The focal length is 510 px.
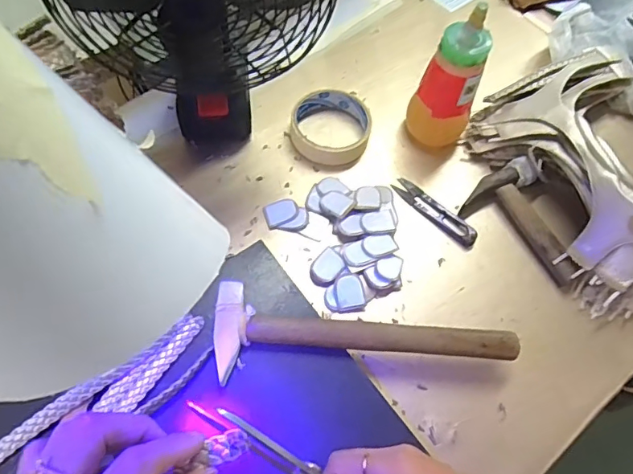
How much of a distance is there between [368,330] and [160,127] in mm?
309

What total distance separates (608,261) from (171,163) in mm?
429

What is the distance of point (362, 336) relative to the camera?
1.383ft

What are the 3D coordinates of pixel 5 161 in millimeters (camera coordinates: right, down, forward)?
(-73, -18, 117)

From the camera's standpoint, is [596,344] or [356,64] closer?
[596,344]

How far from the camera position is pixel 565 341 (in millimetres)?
471

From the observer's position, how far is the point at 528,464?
42.4 centimetres

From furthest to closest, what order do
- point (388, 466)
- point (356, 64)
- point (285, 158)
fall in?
point (356, 64), point (285, 158), point (388, 466)

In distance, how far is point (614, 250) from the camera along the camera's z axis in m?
0.463

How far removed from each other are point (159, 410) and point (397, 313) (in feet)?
0.723

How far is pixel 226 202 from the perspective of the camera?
50.7 cm

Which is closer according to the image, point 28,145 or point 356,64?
point 28,145

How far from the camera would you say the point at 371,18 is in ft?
2.120

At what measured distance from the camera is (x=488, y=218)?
1.701 ft

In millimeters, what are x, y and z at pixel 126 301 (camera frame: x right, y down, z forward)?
(-56, 19, 148)

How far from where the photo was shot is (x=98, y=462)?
0.674 feet

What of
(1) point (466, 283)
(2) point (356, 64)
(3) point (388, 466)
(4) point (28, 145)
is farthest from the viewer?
(2) point (356, 64)

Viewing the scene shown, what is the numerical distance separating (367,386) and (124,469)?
0.813ft

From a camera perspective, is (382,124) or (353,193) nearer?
(353,193)

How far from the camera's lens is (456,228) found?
507mm

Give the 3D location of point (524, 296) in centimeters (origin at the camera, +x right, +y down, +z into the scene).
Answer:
(19.7, 5.7, 48.3)

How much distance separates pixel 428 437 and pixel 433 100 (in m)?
0.315

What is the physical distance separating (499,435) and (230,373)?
0.232 metres
